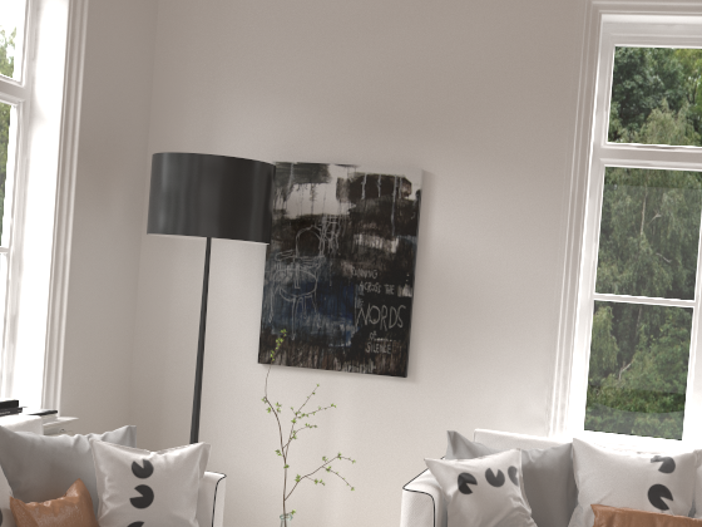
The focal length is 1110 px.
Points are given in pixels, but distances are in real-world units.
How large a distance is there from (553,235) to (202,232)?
1479 millimetres

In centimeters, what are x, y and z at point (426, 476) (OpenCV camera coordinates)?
(27, 75, 391)

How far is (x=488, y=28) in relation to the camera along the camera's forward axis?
4.80m

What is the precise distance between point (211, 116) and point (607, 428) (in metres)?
2.26

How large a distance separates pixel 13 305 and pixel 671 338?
2.76m

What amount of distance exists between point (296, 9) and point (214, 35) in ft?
1.31

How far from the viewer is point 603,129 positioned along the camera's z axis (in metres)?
4.84

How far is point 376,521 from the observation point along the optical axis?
4.86m

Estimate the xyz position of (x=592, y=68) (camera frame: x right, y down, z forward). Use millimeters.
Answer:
(1021, -823, 4704)

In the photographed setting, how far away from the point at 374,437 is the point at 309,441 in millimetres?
301

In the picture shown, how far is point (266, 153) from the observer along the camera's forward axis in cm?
505

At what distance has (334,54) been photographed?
4.98 meters

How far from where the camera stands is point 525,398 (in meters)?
4.70

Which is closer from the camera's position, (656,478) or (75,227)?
(656,478)

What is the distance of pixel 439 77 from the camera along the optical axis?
4.85m

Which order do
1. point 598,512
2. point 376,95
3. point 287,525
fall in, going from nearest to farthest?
point 598,512 → point 287,525 → point 376,95

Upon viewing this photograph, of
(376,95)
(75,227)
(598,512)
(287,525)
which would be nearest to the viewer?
(598,512)

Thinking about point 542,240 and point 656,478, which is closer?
point 656,478

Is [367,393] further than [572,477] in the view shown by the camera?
Yes

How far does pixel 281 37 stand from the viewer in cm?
505

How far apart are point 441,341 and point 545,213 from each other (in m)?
0.71

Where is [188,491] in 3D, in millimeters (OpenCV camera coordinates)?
(-518, 727, 3545)

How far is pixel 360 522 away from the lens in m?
4.88
